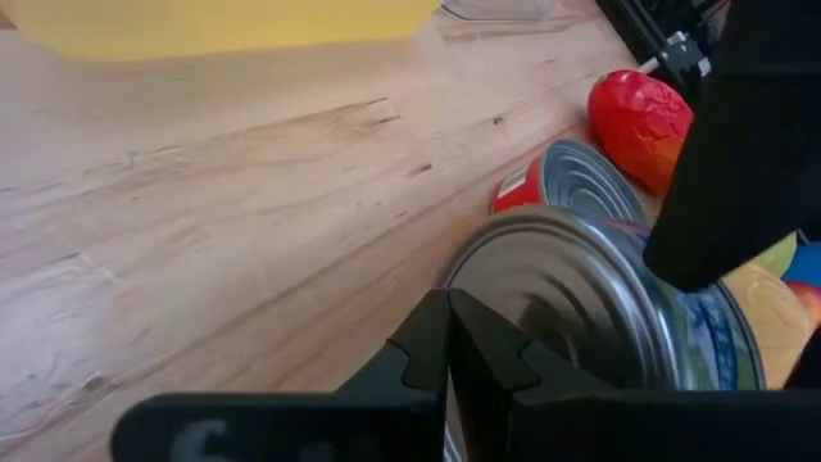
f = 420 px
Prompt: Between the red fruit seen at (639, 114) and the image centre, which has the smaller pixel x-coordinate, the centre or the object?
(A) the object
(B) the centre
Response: (B)

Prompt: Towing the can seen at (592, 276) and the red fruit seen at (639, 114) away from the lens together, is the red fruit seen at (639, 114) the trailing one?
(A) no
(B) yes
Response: (A)

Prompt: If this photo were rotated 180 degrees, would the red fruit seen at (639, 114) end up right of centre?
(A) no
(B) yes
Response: (A)

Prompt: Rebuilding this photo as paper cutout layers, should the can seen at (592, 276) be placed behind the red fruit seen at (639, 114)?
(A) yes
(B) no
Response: (B)

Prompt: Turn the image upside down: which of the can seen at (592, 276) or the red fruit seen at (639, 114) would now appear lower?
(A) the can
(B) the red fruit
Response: (B)

